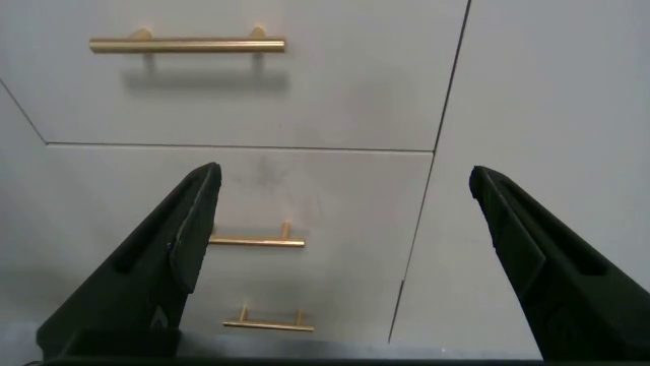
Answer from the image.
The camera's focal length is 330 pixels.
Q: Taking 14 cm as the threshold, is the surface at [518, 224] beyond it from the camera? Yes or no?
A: no
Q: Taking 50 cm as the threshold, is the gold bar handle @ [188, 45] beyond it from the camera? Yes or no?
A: no
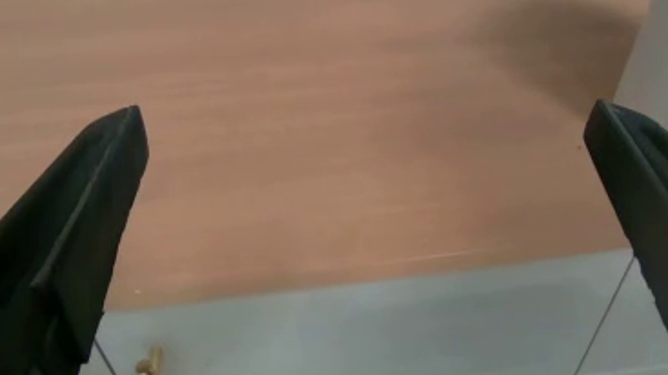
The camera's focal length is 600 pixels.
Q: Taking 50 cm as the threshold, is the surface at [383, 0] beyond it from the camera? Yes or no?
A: yes
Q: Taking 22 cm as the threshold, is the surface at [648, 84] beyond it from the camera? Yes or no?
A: yes
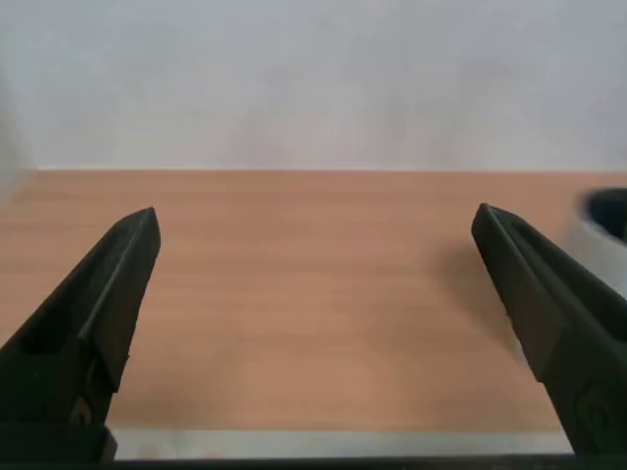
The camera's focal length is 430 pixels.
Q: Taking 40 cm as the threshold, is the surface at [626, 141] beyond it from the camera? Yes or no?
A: yes
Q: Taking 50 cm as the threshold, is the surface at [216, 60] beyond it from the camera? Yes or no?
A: yes
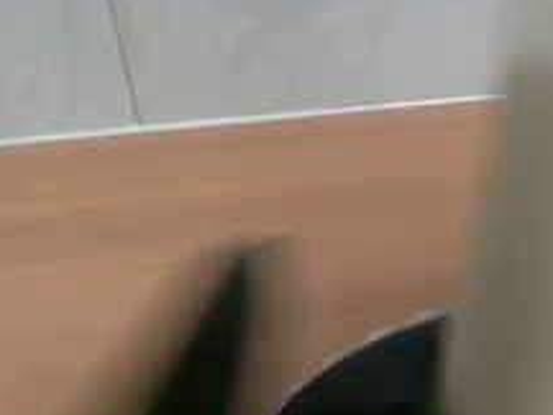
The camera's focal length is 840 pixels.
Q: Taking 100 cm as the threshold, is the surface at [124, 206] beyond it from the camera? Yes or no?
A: no
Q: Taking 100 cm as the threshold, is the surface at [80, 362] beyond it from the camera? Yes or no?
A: no
